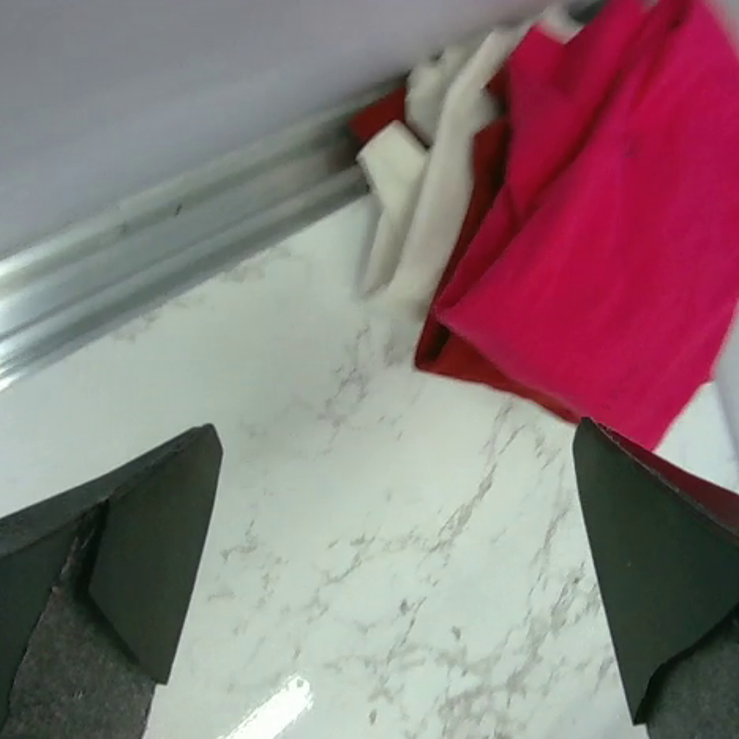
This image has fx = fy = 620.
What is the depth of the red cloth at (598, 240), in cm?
33.0
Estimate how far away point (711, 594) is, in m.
0.084
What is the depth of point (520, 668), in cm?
55.3
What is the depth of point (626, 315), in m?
0.338
